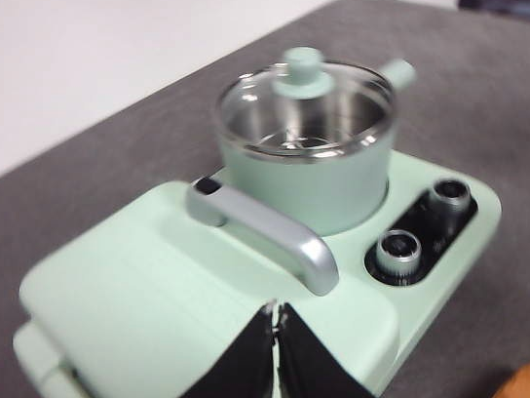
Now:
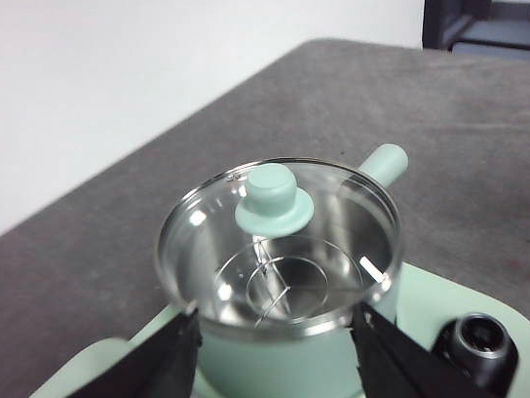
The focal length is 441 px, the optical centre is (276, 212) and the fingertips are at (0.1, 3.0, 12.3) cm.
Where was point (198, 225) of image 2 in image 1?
[247, 104]
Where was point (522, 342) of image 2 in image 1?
[482, 199]
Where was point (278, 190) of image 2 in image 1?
[308, 63]
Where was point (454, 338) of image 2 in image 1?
[430, 195]
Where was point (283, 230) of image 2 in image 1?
[307, 95]
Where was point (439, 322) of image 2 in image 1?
[421, 187]
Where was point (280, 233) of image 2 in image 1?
[305, 96]
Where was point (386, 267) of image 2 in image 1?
[375, 123]
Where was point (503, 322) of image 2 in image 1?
[468, 183]
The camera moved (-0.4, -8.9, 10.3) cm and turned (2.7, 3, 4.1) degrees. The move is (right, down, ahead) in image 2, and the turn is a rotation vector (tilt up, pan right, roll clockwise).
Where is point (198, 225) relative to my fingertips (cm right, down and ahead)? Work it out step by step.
Match in image 1: (247, 104)
Lens distortion: small
Corrected for the turn = (247, 104) rotated by (-2.7, -3, -4.1) degrees = (217, 128)
Shift in y = 128 - 225 = -97 px
Pixels from centre = 128 - 212 = -84 px
Depth = (focal length * move down - pixels from centre * move ahead) / shift = (441 * (-8.9) - (-84) * 10.3) / (-97) = (-3924.9 - (-865.2)) / (-97) = -3059.7 / (-97) = 31.5 cm
Right of the camera = (x - centre x) * depth / focal length = (198 - 276) * 31.5 / 441 = -5.6 cm
Down from the camera = (y - centre y) * depth / focal length = (225 - 212) * 31.5 / 441 = 0.9 cm
From the fingertips = (right, down, depth) - fingertips = (-5.6, 0.9, 31.5) - (0.1, 3.0, 12.3) = (-5.7, -2.1, 19.2) cm
If I closed now, would that point be between the fingertips? no
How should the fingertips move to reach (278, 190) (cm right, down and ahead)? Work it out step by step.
Match in image 1: (308, 63)
Lens distortion: small
Corrected for the turn = (308, 63) rotated by (-2.7, -3, -4.1) degrees = (275, 85)
Shift in y = 85 - 190 = -105 px
Pixels from centre = 85 - 212 = -127 px
Depth = (focal length * move down - pixels from centre * move ahead) / shift = (441 * (-8.9) - (-127) * 10.3) / (-105) = (-3924.9 - (-1308.1)) / (-105) = -2616.8 / (-105) = 24.9 cm
Right of the camera = (x - centre x) * depth / focal length = (278 - 276) * 24.9 / 441 = 0.1 cm
Down from the camera = (y - centre y) * depth / focal length = (190 - 212) * 24.9 / 441 = -1.2 cm
From the fingertips = (right, down, depth) - fingertips = (0.1, -1.2, 24.9) - (0.1, 3.0, 12.3) = (0.0, -4.2, 12.6) cm
If I closed now, would that point be between the fingertips? no
